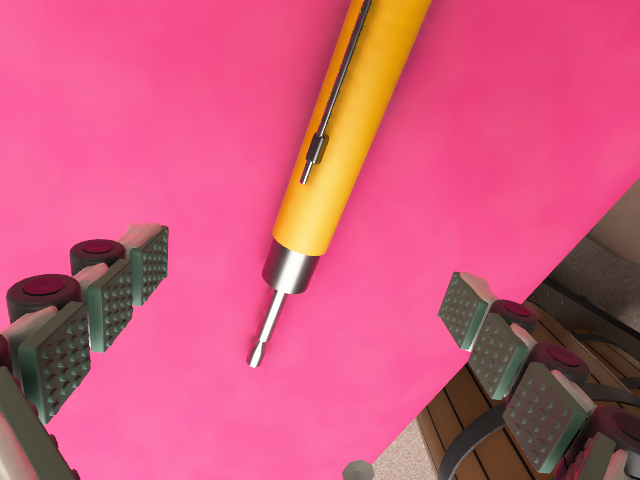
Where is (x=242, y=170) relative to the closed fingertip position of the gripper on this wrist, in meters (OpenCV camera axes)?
(-0.043, -0.055, 0.067)

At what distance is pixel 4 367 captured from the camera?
0.221ft

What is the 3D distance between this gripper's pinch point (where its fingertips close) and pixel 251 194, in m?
0.09

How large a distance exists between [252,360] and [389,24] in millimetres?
222

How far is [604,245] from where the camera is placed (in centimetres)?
88.3

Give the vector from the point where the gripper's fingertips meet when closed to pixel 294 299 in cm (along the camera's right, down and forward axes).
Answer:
(-1.5, 2.8, 10.4)

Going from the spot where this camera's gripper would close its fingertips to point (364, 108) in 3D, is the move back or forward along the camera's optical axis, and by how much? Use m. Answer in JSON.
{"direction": "forward", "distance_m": 0.027}

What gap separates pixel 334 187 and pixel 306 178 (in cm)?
1.7

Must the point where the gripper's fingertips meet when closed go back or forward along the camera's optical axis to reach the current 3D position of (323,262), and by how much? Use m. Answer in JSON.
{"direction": "forward", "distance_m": 0.094}

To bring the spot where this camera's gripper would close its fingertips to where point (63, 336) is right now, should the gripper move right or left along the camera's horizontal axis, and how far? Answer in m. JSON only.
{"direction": "left", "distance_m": 0.055}

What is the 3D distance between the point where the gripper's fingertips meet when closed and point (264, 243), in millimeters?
93

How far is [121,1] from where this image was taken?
0.590 ft

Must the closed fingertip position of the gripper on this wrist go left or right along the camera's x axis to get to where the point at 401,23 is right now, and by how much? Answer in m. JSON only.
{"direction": "right", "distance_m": 0.040}

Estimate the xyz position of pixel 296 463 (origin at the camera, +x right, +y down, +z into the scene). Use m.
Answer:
(-0.021, 0.200, 0.321)

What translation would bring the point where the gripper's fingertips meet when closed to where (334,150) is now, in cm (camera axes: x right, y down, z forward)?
(1.1, -6.0, 3.5)

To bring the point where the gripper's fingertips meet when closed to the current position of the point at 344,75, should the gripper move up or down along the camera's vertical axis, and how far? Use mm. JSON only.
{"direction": "up", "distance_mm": 90}

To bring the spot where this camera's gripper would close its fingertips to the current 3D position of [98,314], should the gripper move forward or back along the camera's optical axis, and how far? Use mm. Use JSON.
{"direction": "back", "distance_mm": 52}

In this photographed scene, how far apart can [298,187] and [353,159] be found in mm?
34

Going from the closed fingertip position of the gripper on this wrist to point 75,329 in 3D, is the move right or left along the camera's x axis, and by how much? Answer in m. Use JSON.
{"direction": "left", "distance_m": 0.054}

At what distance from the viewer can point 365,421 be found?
0.998 ft
